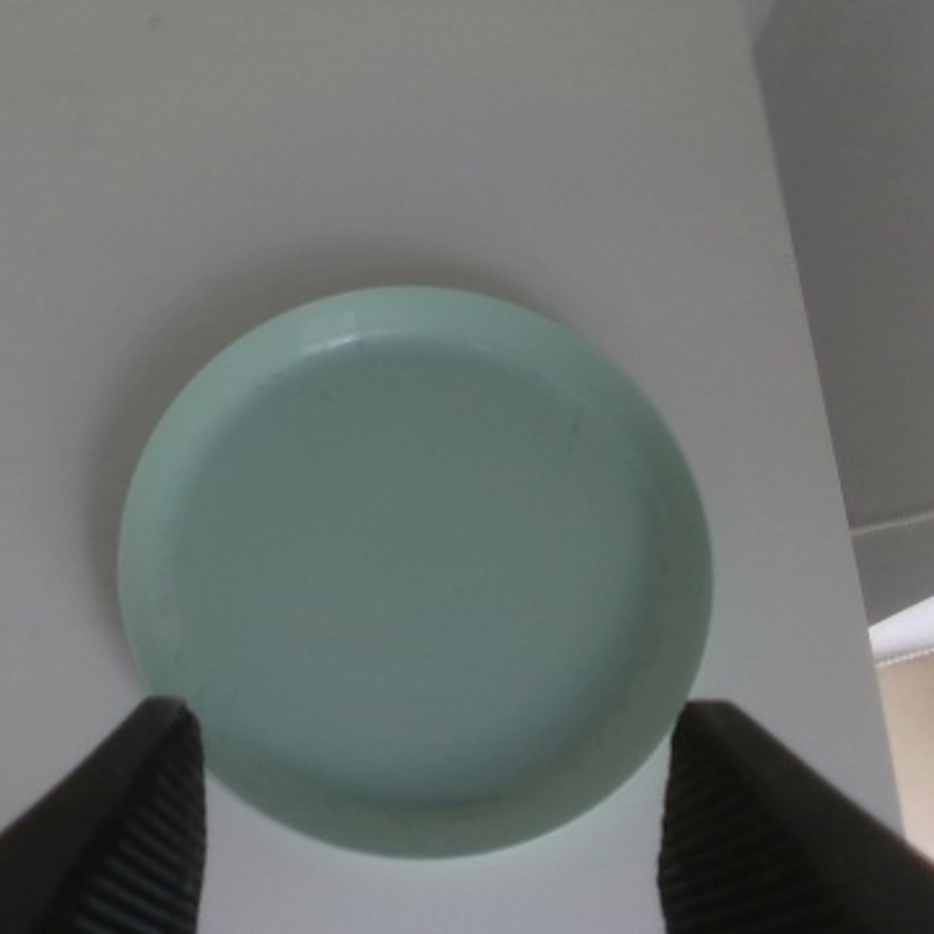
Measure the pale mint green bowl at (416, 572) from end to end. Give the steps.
True size ≈ 18.4 cm
Opposite edges: (120, 572), (709, 572)
Apparent size = 709 - 120 = 589 px
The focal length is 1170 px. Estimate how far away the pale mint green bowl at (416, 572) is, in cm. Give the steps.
Distance from the camera = focal length × true size / apparent size = 1170 × 18.4 / 589 = 36.6 cm
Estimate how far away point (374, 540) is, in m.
0.378
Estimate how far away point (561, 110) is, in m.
0.443
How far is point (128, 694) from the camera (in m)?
0.358
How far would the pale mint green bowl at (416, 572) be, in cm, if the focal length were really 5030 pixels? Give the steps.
Distance from the camera = focal length × true size / apparent size = 5030 × 18.4 / 589 = 157.1 cm
